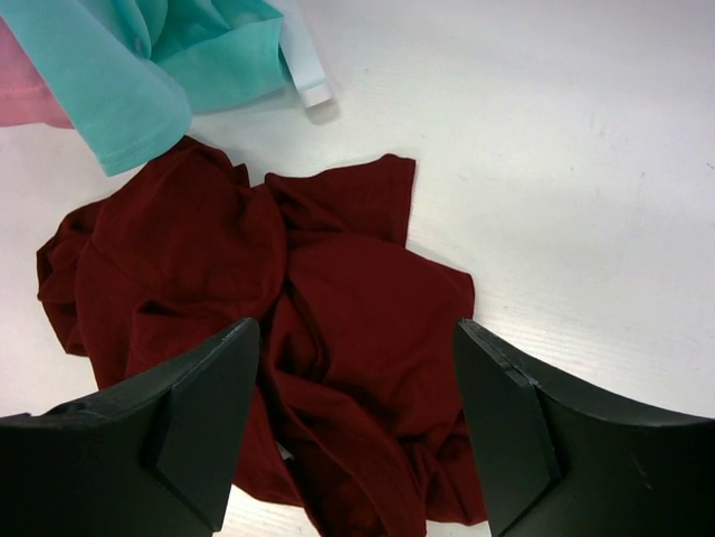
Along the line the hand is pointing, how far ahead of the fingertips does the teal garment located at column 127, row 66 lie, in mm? About 150 millimeters.
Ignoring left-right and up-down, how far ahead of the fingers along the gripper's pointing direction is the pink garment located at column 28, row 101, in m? About 0.132 meters.
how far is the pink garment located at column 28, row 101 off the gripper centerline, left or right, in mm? Left 172 millimeters.
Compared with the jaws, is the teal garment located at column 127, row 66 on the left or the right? Left.
